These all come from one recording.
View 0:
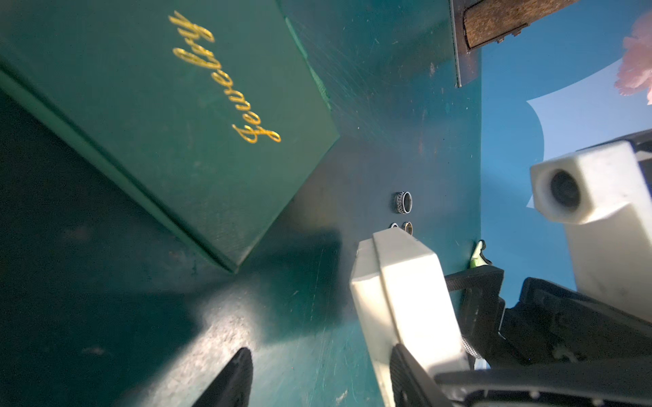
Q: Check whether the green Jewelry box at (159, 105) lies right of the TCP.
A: no
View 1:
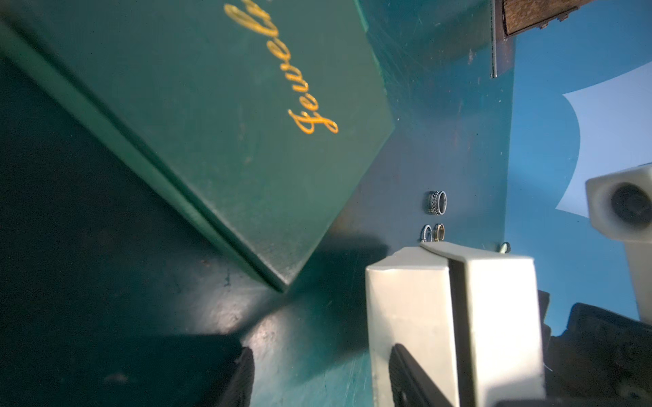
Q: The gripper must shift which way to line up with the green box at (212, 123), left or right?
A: For the green box at (212, 123), it's left.
